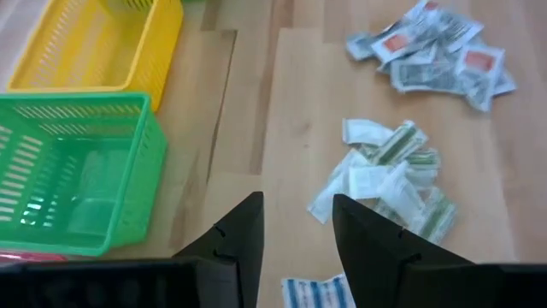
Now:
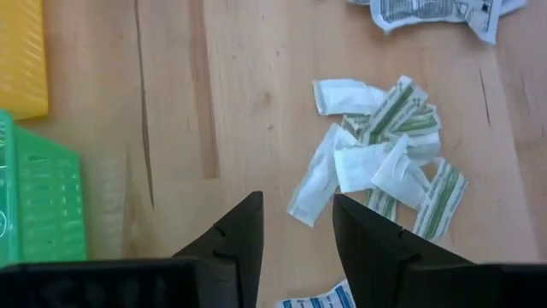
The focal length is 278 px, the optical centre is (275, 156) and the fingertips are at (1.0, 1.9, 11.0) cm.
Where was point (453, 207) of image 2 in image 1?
[443, 228]
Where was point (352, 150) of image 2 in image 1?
[363, 168]
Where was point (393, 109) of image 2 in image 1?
[399, 143]
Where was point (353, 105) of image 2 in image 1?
[369, 138]
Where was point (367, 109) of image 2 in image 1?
[380, 141]
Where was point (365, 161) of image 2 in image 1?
[371, 176]
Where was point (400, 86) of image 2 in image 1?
[405, 126]
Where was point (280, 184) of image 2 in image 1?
[305, 187]
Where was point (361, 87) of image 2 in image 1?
[378, 127]
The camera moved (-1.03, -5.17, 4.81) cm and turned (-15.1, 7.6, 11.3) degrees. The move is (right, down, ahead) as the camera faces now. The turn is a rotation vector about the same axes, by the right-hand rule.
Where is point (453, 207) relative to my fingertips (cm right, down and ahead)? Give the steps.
Match in image 1: (443, 228)
Lens distortion: small
With the camera's turn undone = (443, 228) rotated by (15.1, -7.6, -11.3) degrees = (397, 124)
Disparity in y = 124 - 207 = -83 px
Pixels from centre = 124 - 156 = -32 px
Depth = (focal length * move down - pixels from centre * move ahead) / disparity = (278 * (-5.17) - (-32) * 4.81) / (-83) = (-1437.26 - (-153.92)) / (-83) = -1283.34 / (-83) = 15.5 cm
Right of the camera = (x - centre x) * depth / focal length = (453 - 275) * 15.5 / 278 = 9.9 cm
Down from the camera = (y - centre y) * depth / focal length = (207 - 156) * 15.5 / 278 = 2.8 cm
From the fingertips = (right, down, depth) - fingertips = (9.9, 2.8, 15.5) - (1.0, 1.9, 11.0) = (8.9, 0.9, 4.5) cm
Between the fingers? no
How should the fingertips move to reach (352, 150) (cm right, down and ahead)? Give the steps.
Match in image 1: (363, 168)
Lens distortion: small
With the camera's turn undone = (363, 168) rotated by (15.1, -7.6, -11.3) degrees = (319, 81)
Disparity in y = 81 - 150 = -69 px
Pixels from centre = 81 - 156 = -75 px
Depth = (focal length * move down - pixels from centre * move ahead) / disparity = (278 * (-5.17) - (-75) * 4.81) / (-69) = (-1437.26 - (-360.75)) / (-69) = -1076.51 / (-69) = 15.6 cm
Right of the camera = (x - centre x) * depth / focal length = (352 - 275) * 15.6 / 278 = 4.3 cm
Down from the camera = (y - centre y) * depth / focal length = (150 - 156) * 15.6 / 278 = -0.3 cm
From the fingertips = (right, down, depth) - fingertips = (4.3, -0.3, 15.6) - (1.0, 1.9, 11.0) = (3.3, -2.2, 4.6) cm
Between the fingers? no
